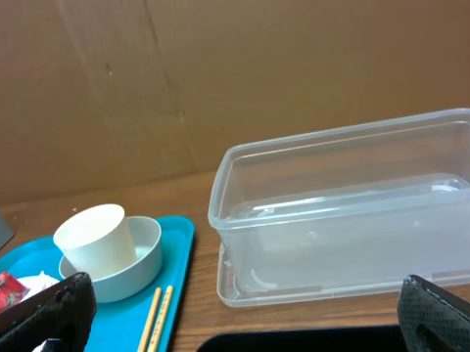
If I rotate the picture 90 degrees clockwise, is the gripper below or above the pale round cup @ (94, 242)?

Below

If this photo were mirrored horizontally, on which side of the pale round cup @ (94, 242) would the gripper appear, right or left?

Left

